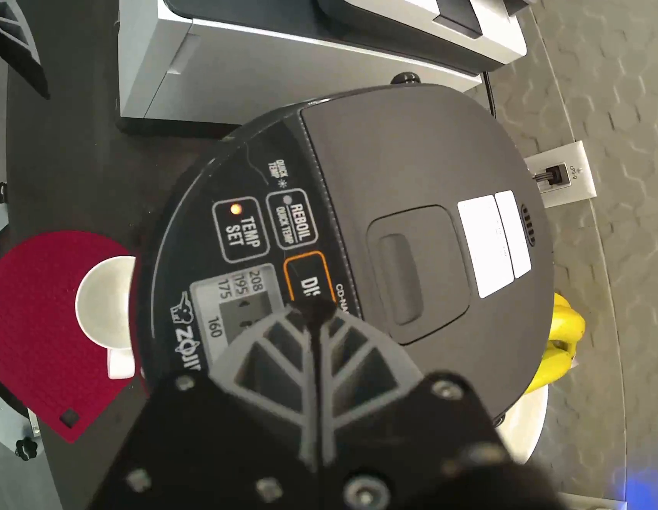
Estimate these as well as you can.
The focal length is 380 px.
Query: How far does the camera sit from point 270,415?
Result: Estimated at 7.3cm.
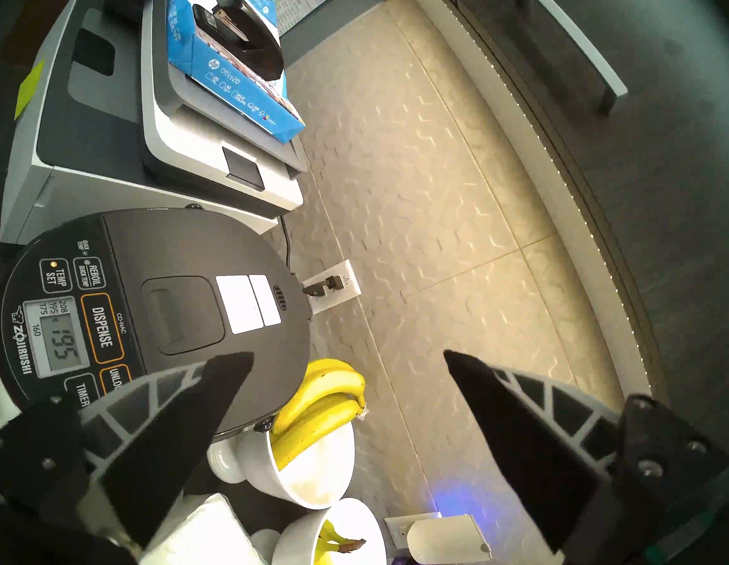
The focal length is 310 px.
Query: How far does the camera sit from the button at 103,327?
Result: Estimated at 16.4cm.
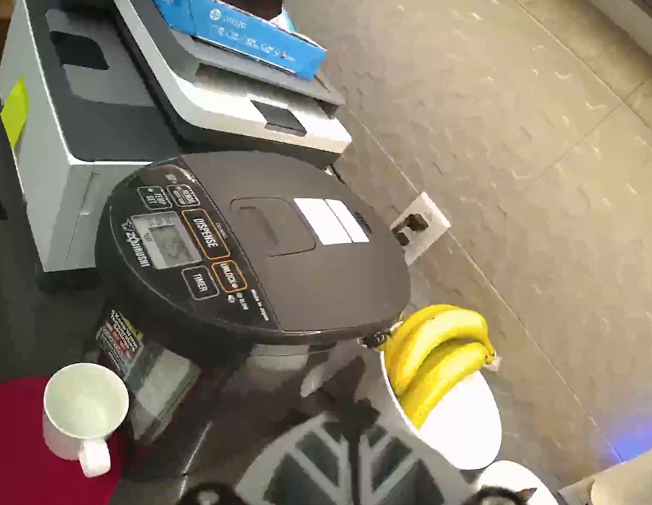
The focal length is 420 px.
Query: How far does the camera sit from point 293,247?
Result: Estimated at 32.4cm.
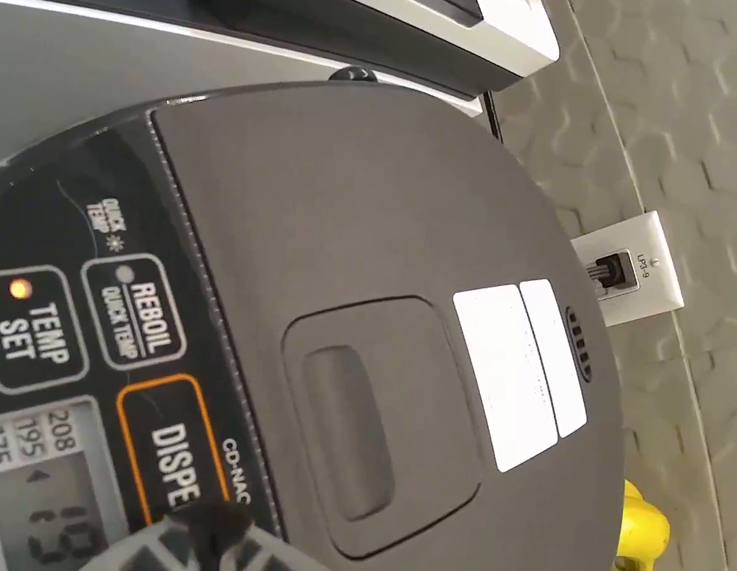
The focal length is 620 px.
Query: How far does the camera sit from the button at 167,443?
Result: Estimated at 10.9cm.
